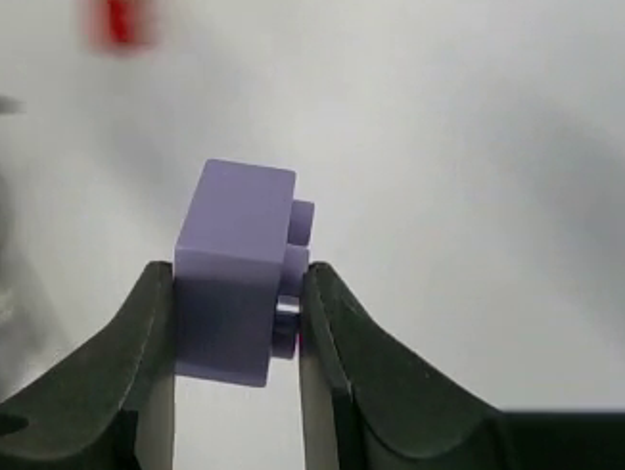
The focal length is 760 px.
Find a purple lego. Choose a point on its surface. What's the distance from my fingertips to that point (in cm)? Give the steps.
Where the fingertips would meet: at (241, 276), depth ≈ 14.9 cm
Purple lego: at (244, 242), depth ≈ 13.3 cm
Ahead = object depth - fingertip depth = 13.3 - 14.9 = -1.6 cm
Right of the fingertips ≈ 0.1 cm
Down from the fingertips ≈ -0.8 cm
Straight-line distance = √(ahead² + right² + down²) = √((-1.6)² + 0.1² + (-0.8)²) = 1.8 cm
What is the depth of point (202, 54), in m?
0.524
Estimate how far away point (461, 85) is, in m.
0.395
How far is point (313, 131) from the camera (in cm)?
45.8
